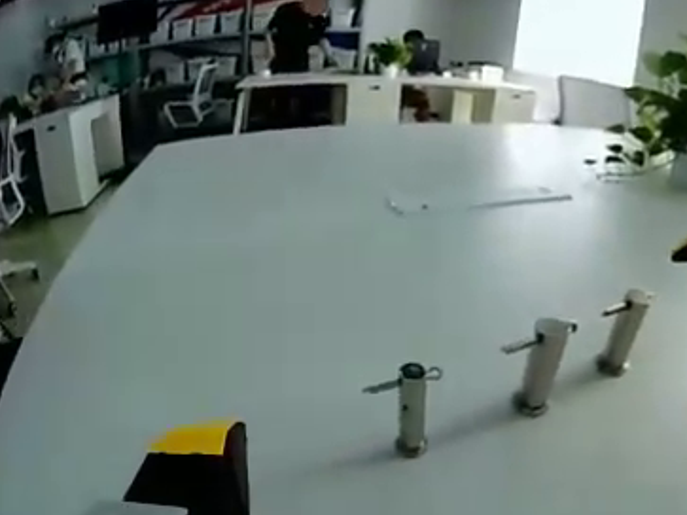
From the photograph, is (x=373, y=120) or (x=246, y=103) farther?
(x=246, y=103)

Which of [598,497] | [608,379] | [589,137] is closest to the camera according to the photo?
[598,497]

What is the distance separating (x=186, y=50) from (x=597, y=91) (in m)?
4.737

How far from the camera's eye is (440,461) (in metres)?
0.199

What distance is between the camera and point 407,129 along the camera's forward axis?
39.27 inches

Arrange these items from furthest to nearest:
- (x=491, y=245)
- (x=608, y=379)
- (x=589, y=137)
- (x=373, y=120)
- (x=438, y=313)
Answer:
(x=373, y=120), (x=589, y=137), (x=491, y=245), (x=438, y=313), (x=608, y=379)

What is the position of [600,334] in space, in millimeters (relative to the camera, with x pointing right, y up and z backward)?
(207, -66, -275)

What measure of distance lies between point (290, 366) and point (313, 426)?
0.184ft

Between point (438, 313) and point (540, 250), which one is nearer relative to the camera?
point (438, 313)

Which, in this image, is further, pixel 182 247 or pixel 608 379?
pixel 182 247

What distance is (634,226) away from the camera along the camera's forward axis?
45.6 centimetres

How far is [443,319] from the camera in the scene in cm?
31.3

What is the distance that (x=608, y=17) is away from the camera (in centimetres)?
240.5

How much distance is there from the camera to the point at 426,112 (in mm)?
3762

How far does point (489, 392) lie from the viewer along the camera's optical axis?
23.9cm

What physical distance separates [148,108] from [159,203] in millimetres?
4791

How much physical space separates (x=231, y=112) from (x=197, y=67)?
1.238 m

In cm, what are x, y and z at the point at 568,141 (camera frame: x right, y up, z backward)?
(62.9, 34.3, -98.1)

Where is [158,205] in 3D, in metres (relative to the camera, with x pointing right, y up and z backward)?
(-0.290, 0.075, -0.565)

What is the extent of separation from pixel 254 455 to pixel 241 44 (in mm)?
5163

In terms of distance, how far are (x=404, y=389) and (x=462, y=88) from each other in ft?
11.981

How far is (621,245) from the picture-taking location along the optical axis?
41.1 cm

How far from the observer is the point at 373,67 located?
3.260 metres
